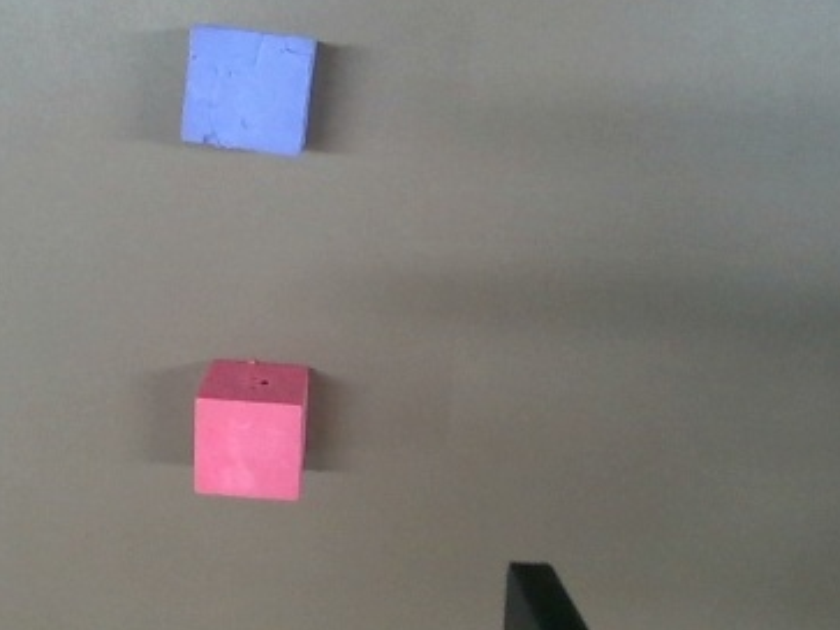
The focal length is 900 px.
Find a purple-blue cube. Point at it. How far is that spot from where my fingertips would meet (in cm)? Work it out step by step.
Where the fingertips would meet: pixel (242, 613), depth ≈ 16.4 cm
Purple-blue cube: pixel (251, 91), depth ≈ 45.1 cm
Forward = object depth - fingertip depth = 45.1 - 16.4 = 28.7 cm
Right of the fingertips ≈ -1.4 cm
Down from the fingertips ≈ -15.4 cm
Total distance = √(forward² + right² + down²) = √(28.7² + (-1.4)² + (-15.4)²) = 32.6 cm
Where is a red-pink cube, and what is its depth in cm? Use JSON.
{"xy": [251, 429], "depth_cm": 49.8}
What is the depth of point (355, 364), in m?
0.547
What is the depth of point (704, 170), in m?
0.505
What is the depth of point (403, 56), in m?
0.499
